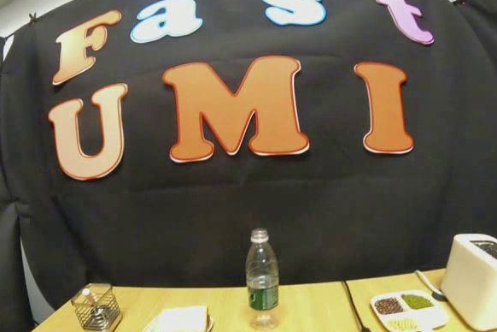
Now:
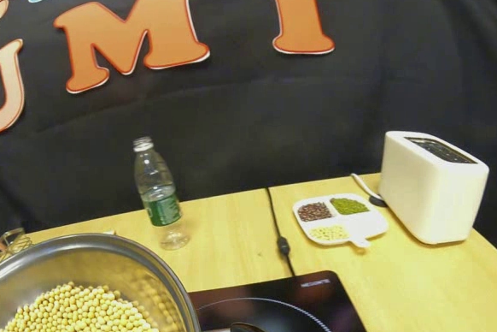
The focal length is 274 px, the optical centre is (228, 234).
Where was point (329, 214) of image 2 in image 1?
[401, 308]
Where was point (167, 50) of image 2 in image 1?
[272, 135]
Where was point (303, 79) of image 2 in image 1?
[385, 178]
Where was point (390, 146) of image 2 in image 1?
[456, 249]
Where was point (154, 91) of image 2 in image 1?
[254, 175]
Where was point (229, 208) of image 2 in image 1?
[312, 296]
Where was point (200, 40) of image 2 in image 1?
[302, 130]
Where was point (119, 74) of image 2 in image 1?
[223, 152]
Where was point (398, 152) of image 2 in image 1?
[462, 254]
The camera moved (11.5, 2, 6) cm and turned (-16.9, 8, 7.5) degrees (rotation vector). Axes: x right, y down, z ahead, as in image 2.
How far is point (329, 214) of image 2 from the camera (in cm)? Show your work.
In image 1: (401, 308)
Lens distortion: too large to triangulate
Estimated depth ≈ 47.4 cm
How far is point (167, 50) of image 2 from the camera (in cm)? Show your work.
In image 1: (272, 135)
Lens distortion: too large to triangulate
Estimated depth ≈ 47.0 cm
